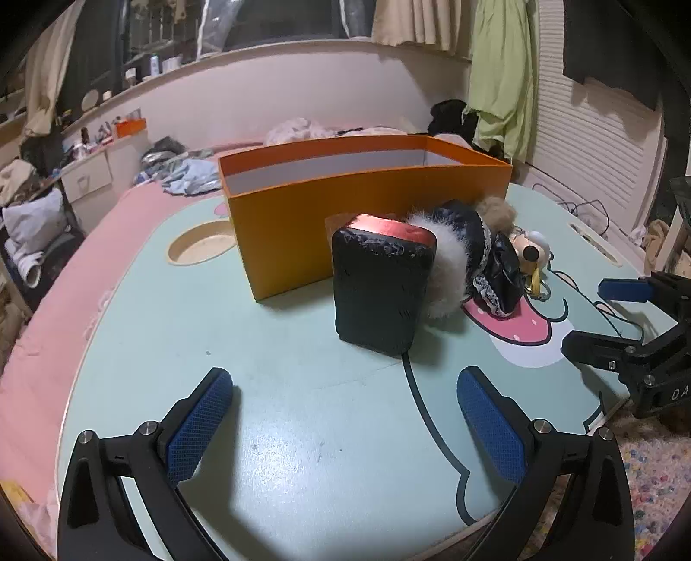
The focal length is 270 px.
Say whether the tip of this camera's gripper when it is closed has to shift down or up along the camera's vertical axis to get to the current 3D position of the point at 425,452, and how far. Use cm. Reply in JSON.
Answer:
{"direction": "down", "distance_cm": 2.9}

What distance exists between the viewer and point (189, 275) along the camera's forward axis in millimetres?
178

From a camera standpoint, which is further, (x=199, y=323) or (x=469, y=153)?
(x=469, y=153)

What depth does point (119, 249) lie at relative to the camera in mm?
498

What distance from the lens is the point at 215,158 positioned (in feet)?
3.45

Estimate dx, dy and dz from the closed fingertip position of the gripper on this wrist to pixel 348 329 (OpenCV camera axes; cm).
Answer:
(0.1, -1.8, -0.4)

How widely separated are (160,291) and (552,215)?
1.482 ft

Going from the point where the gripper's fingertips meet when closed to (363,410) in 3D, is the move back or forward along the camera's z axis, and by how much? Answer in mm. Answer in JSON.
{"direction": "back", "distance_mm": 25}

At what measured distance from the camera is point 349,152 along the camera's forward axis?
0.811 ft

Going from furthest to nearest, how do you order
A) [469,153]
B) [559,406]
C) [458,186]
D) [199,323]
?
1. [469,153]
2. [458,186]
3. [199,323]
4. [559,406]

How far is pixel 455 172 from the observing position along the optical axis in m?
0.16

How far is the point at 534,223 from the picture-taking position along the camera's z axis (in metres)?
0.25

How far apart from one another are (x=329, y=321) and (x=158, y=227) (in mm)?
253

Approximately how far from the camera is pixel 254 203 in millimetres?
117

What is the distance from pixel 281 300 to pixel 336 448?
93 millimetres

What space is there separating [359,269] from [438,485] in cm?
9.1

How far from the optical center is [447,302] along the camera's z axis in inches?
5.11

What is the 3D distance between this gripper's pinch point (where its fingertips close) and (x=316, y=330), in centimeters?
2.3

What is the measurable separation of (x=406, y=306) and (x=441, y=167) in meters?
0.11

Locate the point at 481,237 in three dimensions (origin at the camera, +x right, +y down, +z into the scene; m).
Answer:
(0.079, -0.033, 0.139)

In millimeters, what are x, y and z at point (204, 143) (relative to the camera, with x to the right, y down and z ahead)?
(-760, -812, 1123)

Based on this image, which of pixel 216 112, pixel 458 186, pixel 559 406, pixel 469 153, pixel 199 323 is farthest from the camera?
pixel 216 112

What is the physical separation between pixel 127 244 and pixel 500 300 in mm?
777

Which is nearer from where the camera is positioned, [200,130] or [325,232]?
[325,232]

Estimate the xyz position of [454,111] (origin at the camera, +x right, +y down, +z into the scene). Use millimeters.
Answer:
(559, -942, 1056)

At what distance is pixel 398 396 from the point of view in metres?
0.11
